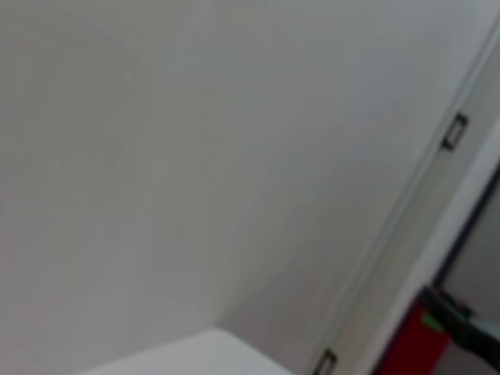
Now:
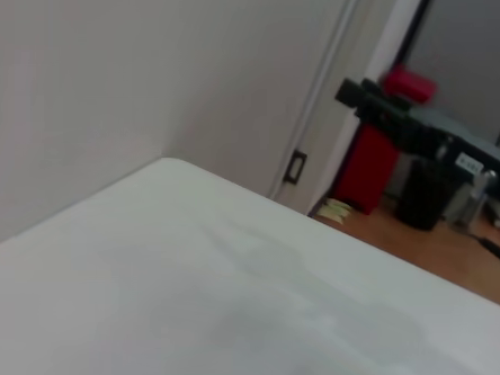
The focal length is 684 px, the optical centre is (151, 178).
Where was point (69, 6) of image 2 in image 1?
[171, 195]
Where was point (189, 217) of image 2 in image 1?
out of view
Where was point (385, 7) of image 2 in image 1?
[423, 227]
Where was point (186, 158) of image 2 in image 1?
[232, 332]
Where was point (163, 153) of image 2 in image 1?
[215, 324]
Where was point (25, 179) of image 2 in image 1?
[110, 323]
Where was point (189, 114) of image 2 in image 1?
[241, 293]
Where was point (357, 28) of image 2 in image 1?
[396, 242]
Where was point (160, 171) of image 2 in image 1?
[210, 339]
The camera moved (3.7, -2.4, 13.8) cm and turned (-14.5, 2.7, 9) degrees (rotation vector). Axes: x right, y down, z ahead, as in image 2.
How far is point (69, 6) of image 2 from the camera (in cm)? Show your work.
Match in image 1: (171, 195)
Lens distortion: small
Without the rotation = (171, 195) rotated by (14.5, -2.7, -9) degrees = (127, 19)
Disparity in x = 127 - 69 = 58 px
Pixels from centre = 127 - 151 = -24 px
Depth = (focal length * move right - pixels from centre * move ahead) / disparity = (684 * 3.7 - (-24) * 13.8) / 58 = (2530.8 - (-331.2)) / 58 = 2862 / 58 = 49.3 cm
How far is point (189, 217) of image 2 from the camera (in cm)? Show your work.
Match in image 1: out of view, so can't triangulate
Depth ≈ 68.1 cm
